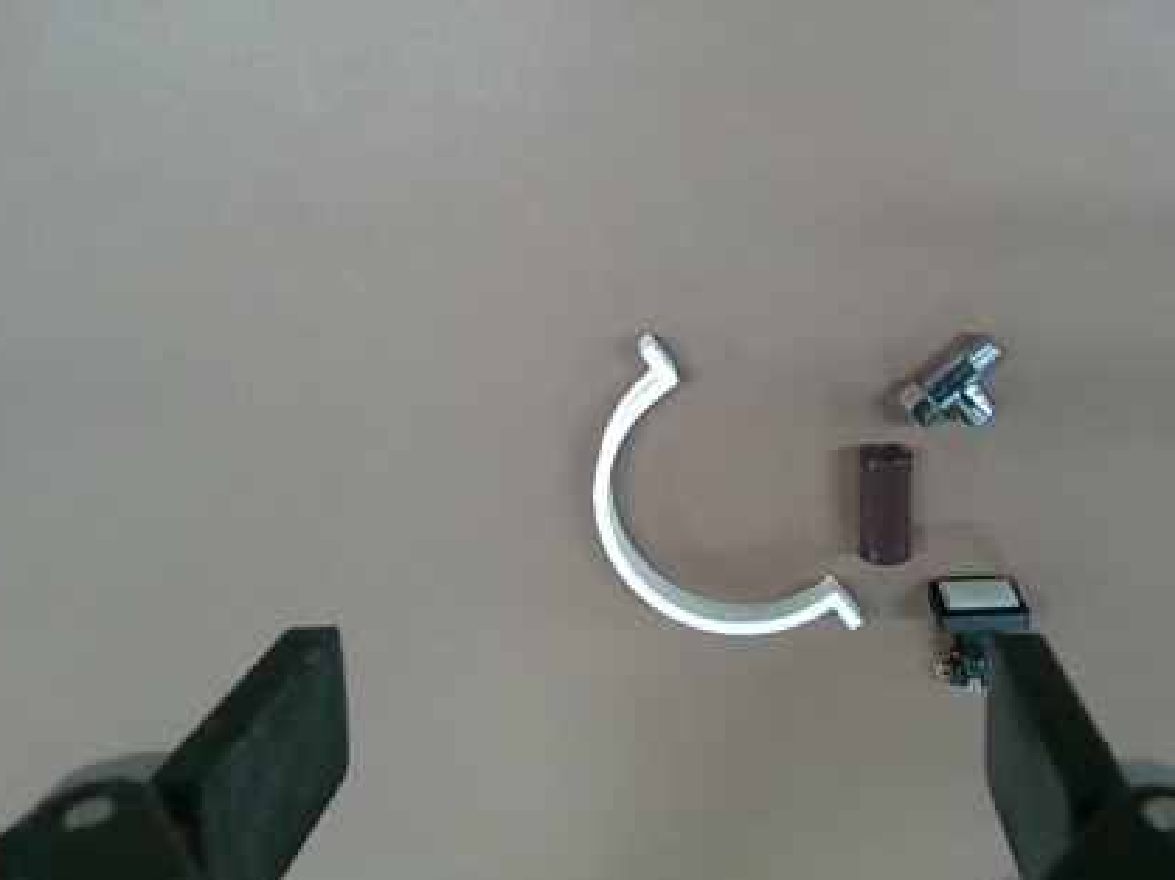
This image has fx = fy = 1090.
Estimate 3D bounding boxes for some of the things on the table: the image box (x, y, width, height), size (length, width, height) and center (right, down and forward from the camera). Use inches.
1. white curved plastic part: [593, 335, 270, 303], [7.8, 3.6, 0.8], [2.3, 1.8, 24.1] in
2. metal pipe fitting: [897, 335, 107, 92], [2.1, 1.8, 0.7], [7.7, -1.3, 22.7] in
3. dark brown cylinder: [857, 444, 57, 121], [2.5, 1.0, 0.8], [6.4, 1.3, 23.6] in

